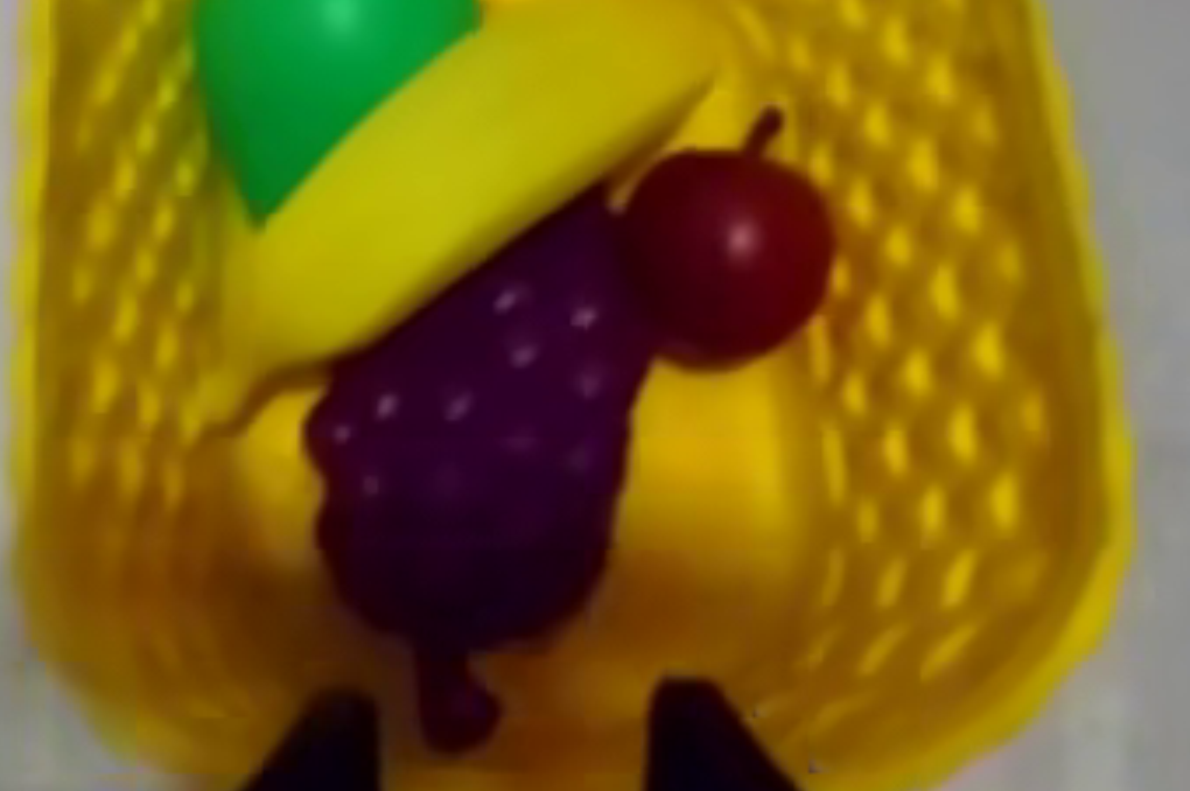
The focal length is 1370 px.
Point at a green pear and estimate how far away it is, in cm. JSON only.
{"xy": [334, 19], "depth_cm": 25.0}
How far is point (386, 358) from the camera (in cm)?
26.1
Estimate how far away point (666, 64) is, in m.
0.266
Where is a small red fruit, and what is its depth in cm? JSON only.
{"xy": [722, 253], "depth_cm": 27.5}
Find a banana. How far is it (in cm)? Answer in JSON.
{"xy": [474, 159], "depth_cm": 24.3}
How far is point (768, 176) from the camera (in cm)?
27.9
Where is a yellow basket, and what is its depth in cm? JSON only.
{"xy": [1027, 288], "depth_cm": 24.4}
